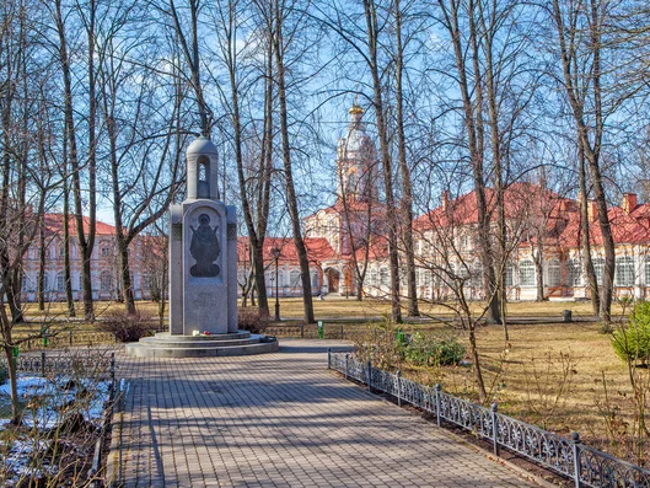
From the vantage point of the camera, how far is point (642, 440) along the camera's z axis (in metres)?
5.52

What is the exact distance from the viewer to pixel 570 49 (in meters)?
7.85

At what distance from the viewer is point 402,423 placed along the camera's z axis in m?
8.33

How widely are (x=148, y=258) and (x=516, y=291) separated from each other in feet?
96.7

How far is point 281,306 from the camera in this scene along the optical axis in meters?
45.5

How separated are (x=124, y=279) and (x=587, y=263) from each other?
57.3 feet

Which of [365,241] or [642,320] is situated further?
[365,241]

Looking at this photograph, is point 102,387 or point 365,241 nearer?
point 102,387

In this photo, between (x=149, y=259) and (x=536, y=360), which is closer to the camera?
(x=536, y=360)

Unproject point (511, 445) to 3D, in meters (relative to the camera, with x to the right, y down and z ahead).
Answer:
(1.85, 2.00, 6.63)

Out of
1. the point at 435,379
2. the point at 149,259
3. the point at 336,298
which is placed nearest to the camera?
the point at 435,379

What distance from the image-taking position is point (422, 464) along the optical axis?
6.50 metres

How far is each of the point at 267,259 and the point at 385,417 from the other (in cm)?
4436

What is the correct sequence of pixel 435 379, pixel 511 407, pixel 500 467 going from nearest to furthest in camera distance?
pixel 500 467 → pixel 511 407 → pixel 435 379

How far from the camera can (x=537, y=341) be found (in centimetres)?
1851

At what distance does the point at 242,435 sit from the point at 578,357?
9018 mm

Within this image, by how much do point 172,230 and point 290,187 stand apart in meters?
7.66

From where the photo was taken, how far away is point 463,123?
14.5 meters

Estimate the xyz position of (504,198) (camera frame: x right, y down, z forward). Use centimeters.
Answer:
(373, -94, 1389)

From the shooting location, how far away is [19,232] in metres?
9.41

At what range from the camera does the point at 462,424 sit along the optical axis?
7.62 m

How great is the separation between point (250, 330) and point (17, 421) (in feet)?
40.7

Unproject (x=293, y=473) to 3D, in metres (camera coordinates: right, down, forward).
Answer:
(-0.30, 2.14, 6.27)
